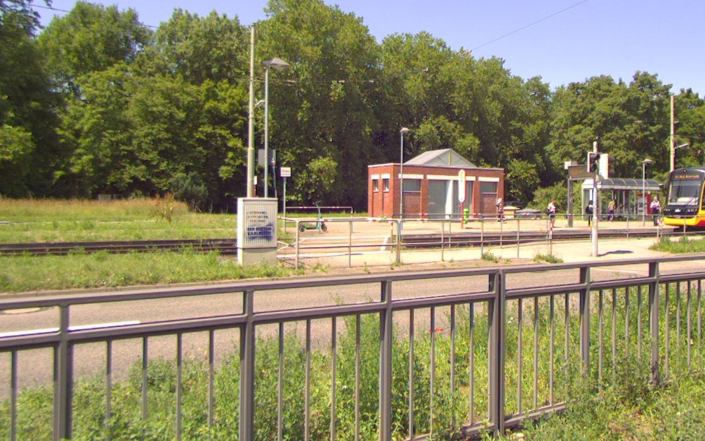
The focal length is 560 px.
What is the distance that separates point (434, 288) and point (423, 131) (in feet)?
194

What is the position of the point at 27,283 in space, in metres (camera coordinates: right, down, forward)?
(-5.23, 0.96, 9.40)

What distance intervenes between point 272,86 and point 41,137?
22224 mm

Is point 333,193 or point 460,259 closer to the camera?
point 460,259

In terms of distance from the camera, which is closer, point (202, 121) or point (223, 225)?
point (223, 225)

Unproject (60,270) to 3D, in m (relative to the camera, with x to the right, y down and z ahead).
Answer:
(-5.00, 0.81, 9.98)

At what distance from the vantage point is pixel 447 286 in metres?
9.91

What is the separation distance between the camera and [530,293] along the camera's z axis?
29.1 ft

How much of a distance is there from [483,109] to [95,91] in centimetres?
4597

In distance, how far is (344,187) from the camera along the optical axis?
60.5 meters

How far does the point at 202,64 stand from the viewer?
190ft

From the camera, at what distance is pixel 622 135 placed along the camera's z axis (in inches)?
2292

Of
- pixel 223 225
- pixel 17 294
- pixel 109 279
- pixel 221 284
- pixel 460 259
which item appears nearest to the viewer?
pixel 17 294

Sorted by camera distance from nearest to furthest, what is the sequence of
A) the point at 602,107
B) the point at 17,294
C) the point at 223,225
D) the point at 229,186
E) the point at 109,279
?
the point at 17,294 → the point at 109,279 → the point at 223,225 → the point at 229,186 → the point at 602,107

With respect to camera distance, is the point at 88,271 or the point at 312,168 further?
the point at 312,168

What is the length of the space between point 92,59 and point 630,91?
5844cm

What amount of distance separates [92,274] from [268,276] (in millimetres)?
3047

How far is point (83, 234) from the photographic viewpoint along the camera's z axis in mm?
18000

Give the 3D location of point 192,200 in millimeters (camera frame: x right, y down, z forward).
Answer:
(-13694, -1725, 48966)

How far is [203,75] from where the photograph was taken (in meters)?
61.5

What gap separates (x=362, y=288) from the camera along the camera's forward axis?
9865 millimetres

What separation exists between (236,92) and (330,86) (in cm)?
911

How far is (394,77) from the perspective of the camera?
215 feet
